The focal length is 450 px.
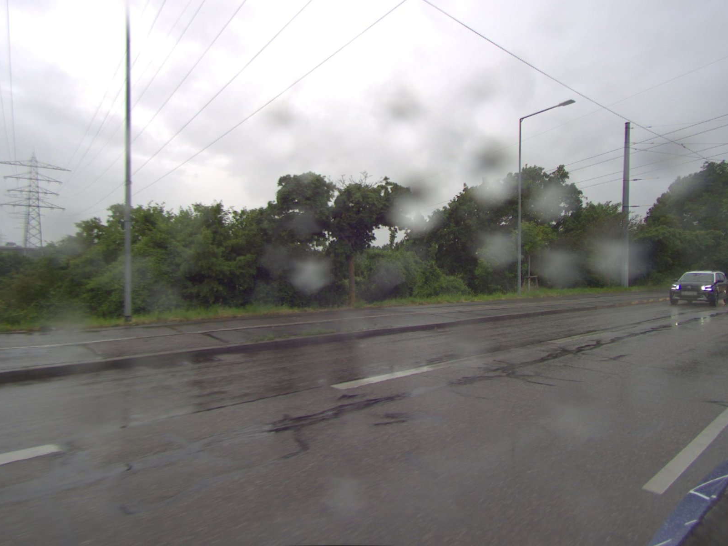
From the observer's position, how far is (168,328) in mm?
9377

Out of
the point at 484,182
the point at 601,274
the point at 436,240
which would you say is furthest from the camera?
the point at 601,274

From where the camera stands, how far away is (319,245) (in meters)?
18.6

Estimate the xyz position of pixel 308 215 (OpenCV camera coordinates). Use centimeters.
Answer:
(-181, -180, 1456)

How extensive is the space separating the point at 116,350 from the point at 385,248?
51.2 feet

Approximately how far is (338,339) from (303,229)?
5617mm

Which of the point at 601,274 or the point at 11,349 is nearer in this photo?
the point at 11,349

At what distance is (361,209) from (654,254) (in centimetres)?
3103

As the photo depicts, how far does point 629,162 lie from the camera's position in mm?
32480

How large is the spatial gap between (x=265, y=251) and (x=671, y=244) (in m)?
33.3

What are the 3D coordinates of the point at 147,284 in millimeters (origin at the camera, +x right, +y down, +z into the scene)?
(-6401, 324, 13030)

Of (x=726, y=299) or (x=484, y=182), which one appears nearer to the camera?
(x=726, y=299)

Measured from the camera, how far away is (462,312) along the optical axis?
1421 cm

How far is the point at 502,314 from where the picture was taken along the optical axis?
570 inches

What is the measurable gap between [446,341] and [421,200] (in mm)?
7238

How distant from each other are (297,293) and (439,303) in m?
5.31

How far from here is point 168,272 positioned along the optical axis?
13506 mm

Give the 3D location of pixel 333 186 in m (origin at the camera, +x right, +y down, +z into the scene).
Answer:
(-0.95, -2.59, 14.00)

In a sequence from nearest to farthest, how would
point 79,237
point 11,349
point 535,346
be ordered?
point 11,349 < point 535,346 < point 79,237

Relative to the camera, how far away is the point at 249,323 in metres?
10.4

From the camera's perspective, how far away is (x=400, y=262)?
2060 centimetres

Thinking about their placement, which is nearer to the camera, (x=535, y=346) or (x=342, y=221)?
(x=535, y=346)

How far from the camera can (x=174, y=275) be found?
13680 millimetres
